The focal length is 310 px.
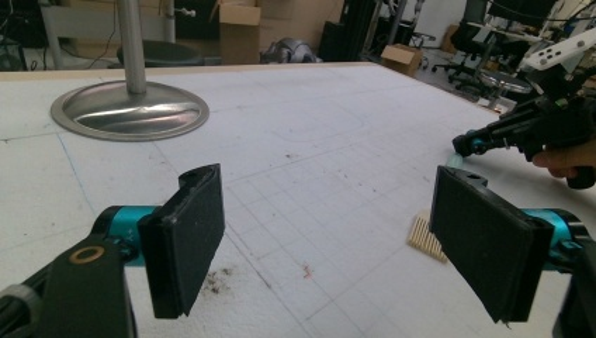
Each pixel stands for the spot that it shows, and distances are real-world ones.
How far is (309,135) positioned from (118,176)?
199 millimetres

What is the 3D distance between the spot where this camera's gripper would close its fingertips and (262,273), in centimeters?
9.8

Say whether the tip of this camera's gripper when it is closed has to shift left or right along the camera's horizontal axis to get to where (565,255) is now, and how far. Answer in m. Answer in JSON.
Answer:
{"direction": "right", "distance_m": 0.049}

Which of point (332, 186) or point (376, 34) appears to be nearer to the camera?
point (332, 186)

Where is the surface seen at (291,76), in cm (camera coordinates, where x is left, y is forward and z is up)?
(1.2, 54.0, 16.3)

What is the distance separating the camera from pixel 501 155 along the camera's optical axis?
1.376 ft

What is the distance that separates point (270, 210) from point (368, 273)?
8.5cm

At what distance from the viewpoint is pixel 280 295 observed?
17.7 centimetres

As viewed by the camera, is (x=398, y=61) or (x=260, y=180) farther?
(x=398, y=61)

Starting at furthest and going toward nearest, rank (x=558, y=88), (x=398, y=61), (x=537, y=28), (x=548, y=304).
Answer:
(x=537, y=28), (x=398, y=61), (x=558, y=88), (x=548, y=304)

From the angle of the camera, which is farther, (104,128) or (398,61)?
(398,61)

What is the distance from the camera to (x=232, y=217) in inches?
8.77

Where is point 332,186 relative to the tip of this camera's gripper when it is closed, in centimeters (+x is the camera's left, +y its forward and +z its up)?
(-2.2, 16.5, -0.9)

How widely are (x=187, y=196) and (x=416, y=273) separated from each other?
7.29 inches

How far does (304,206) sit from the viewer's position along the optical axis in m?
0.249

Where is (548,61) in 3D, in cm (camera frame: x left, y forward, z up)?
(-24.4, 29.5, 10.5)

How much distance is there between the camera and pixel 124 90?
0.326 metres

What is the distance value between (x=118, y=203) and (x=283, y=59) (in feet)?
8.783

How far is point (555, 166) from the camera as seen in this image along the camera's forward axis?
1.098 feet

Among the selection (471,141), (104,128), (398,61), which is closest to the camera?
(104,128)

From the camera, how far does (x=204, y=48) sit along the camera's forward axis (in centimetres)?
275.4

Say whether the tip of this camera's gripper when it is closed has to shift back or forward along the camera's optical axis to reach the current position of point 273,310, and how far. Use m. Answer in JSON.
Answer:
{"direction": "forward", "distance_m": 0.055}

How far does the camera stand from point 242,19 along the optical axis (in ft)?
7.062

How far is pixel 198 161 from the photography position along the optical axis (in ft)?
0.898

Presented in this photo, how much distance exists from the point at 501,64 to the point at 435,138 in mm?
4327

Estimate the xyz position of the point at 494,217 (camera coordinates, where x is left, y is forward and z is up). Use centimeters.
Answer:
(-4.8, 7.4, -1.2)

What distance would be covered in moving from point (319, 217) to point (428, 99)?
0.451 meters
